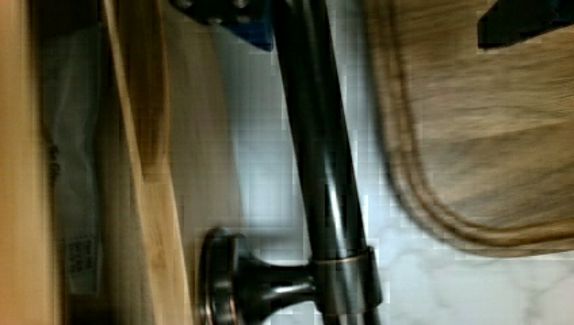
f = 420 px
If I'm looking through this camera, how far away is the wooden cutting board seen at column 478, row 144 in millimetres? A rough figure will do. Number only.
218
